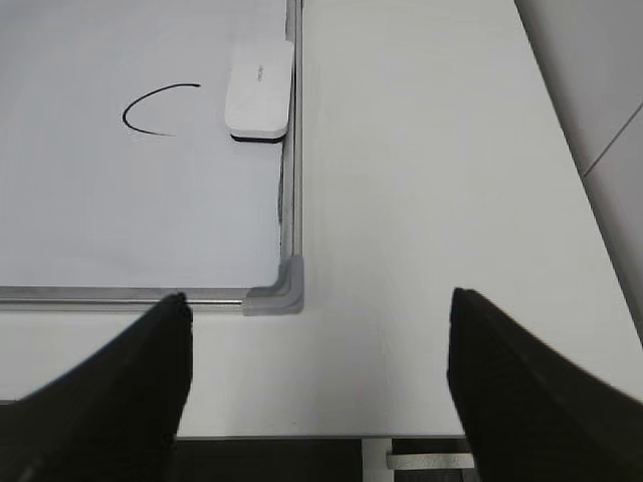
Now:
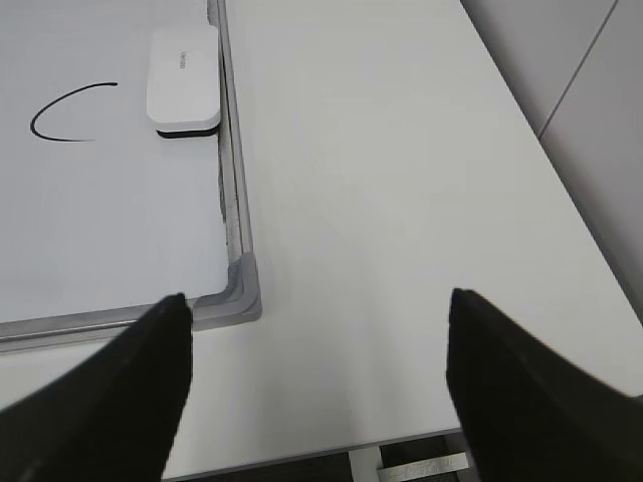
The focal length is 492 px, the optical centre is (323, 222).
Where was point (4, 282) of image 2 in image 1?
[92, 253]
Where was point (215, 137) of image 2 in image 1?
[280, 145]
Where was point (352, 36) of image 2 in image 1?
[415, 60]
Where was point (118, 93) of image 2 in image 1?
[199, 95]
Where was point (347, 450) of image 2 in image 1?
[361, 437]
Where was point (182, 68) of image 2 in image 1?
[259, 81]
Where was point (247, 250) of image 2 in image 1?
[297, 252]
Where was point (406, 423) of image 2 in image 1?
[416, 423]
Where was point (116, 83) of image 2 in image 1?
[198, 85]
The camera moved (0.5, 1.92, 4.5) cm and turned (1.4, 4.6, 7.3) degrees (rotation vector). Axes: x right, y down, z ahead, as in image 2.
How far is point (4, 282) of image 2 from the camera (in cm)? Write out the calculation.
In image 1: (92, 253)
Lens distortion: small
Corrected for the turn = (92, 253) rotated by (-1.4, -4.6, -7.3) degrees = (48, 300)
Parallax in x = 48 - 4 = 44 px
Pixels from centre = 48 - 323 = -275 px
Depth = (focal length * move right - pixels from centre * move ahead) / parallax = (492 * 0.5 - (-275) * 4.5) / 44 = (246 - (-1237.5)) / 44 = 1483.5 / 44 = 33.7 cm
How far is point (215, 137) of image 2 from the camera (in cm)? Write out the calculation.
In image 1: (280, 145)
Lens distortion: small
Corrected for the turn = (280, 145) rotated by (-1.4, -4.6, -7.3) degrees = (231, 165)
Parallax in y = 165 - 137 = 28 px
Pixels from centre = 165 - 222 = -57 px
Depth = (focal length * move down - pixels from centre * move ahead) / parallax = (492 * 1.92 - (-57) * 4.5) / 28 = (944.64 - (-256.5)) / 28 = 1201.14 / 28 = 42.9 cm
